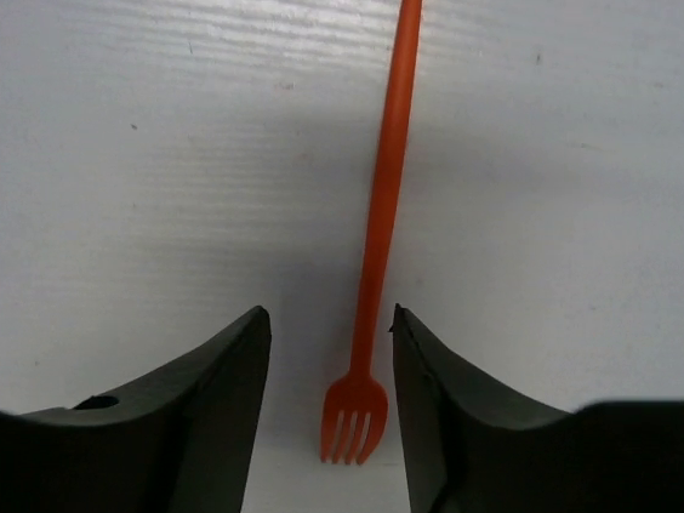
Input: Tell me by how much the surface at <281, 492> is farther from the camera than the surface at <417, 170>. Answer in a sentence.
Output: The gap is 3.9 centimetres.
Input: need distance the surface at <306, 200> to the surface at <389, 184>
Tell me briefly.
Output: Straight line: 2.8 centimetres.
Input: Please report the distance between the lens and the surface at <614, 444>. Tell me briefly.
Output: Somewhere near 3.3 centimetres.
